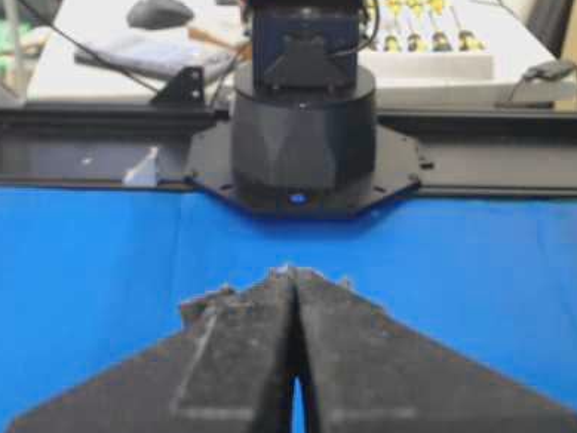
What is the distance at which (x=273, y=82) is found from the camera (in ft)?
2.32

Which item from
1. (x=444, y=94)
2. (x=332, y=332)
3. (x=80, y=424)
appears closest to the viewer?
(x=80, y=424)

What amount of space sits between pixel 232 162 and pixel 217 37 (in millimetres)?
507

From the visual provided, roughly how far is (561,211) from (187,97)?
1.427ft

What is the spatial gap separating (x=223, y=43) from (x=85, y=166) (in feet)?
1.53

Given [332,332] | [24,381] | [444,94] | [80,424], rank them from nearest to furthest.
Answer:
[80,424], [332,332], [24,381], [444,94]

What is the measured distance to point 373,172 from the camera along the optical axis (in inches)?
29.70

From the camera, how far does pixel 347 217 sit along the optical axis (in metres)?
0.71

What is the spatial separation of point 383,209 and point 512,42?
0.67m

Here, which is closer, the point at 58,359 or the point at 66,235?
the point at 58,359

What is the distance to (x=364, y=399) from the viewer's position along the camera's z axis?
0.09 m

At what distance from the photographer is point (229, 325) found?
0.12 metres

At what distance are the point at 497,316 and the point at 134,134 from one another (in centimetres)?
38.0

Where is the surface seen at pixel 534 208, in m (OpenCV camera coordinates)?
(0.189, -0.006, 0.741)

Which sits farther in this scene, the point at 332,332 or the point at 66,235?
the point at 66,235

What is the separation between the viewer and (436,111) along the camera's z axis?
2.848 ft

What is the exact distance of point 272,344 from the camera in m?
0.11

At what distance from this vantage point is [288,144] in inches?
28.04

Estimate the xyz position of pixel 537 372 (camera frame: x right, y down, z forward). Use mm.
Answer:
(151, 95, 579)

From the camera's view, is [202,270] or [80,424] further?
[202,270]

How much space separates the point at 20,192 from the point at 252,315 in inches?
25.71

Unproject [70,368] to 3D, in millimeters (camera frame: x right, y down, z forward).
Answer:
(-129, 90, 567)

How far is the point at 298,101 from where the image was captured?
70.1cm
